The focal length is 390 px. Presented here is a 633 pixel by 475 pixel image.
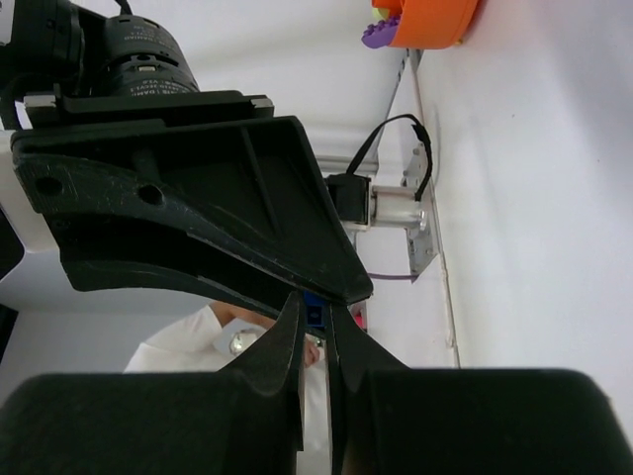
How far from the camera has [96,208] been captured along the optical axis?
13.7 cm

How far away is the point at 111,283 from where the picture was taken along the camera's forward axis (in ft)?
0.558

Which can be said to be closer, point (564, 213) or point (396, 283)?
point (564, 213)

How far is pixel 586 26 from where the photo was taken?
28.4 centimetres

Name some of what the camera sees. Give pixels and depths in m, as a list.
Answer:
- small blue lego (315, 315): 0.146 m
- container (430, 22): 0.445 m
- purple lego (376, 38): 0.500 m

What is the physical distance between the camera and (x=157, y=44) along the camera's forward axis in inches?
7.82

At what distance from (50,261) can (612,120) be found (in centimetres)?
217.7

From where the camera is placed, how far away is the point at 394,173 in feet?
2.613

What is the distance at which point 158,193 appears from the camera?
13.5cm

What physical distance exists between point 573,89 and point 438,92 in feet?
1.018

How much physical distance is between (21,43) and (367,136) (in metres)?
0.880

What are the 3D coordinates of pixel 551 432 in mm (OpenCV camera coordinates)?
(18, 15, 31)

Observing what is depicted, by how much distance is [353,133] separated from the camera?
98.7 cm

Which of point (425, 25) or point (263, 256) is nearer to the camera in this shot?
point (263, 256)

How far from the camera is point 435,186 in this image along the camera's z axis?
582mm

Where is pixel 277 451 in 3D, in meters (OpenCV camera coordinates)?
(-0.008, 0.034, 0.064)

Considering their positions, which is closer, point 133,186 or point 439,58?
point 133,186

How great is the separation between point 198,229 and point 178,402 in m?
0.112
